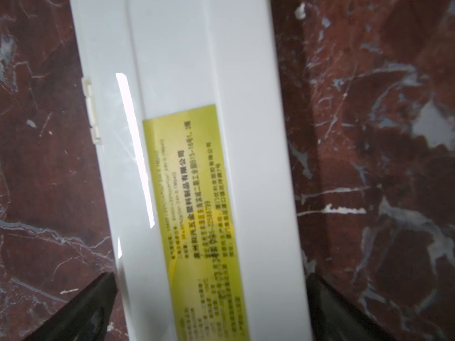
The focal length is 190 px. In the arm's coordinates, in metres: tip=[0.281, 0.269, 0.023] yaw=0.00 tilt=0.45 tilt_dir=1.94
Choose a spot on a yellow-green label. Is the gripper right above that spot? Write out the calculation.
Yellow-green label: at (191, 192)
Going straight down, the gripper lands at: (208, 280)
Gap right in the image: about -0.004 m
Gap up in the image: about 0.044 m
Image right, in the arm's axes = (cos(yaw), sin(yaw)) = (cos(0.00), sin(0.00)) = (1.000, 0.000)
Image up, in the arm's axes = (-sin(yaw), cos(yaw)) = (0.000, 1.000)
Move = gap right * image right + gap up * image up = -0.004 * (1.000, 0.000) + 0.044 * (0.000, 1.000) = (-0.004, 0.044) m
New position = tip + move = (0.281, 0.269) + (-0.004, 0.044) = (0.277, 0.313) m
Length of the move = sqrt((-0.004)^2 + 0.044^2) = 0.044 m
Lined up (within 0.02 m)? 0.044 >= 0.02, so no
